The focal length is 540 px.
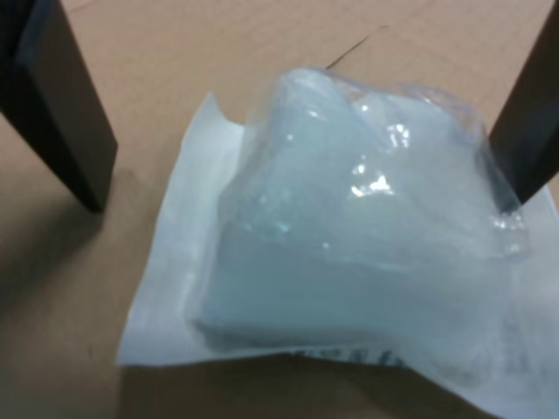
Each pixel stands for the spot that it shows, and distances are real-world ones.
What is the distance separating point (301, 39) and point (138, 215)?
0.089 meters

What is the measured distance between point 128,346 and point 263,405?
26 mm

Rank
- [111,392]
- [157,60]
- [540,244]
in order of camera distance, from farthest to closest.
1. [157,60]
2. [540,244]
3. [111,392]

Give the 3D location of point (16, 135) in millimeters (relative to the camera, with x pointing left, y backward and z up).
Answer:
(63, -130, 17)

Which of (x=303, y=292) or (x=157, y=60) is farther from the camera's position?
(x=157, y=60)

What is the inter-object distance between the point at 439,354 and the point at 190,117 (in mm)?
86

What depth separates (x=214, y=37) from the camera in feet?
0.558

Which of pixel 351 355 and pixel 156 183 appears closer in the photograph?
pixel 351 355

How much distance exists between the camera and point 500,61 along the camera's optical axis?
0.185m

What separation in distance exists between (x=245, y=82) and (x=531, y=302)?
0.095 metres

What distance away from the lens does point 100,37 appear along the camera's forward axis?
0.530ft

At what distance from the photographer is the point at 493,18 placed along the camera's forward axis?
0.205 m

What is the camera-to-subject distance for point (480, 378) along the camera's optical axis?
0.097 metres

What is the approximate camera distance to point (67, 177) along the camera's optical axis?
101 mm

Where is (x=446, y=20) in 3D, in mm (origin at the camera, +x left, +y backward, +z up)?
(-60, -199, 69)

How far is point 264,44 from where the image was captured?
17.2 cm

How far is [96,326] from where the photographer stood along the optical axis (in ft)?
0.329

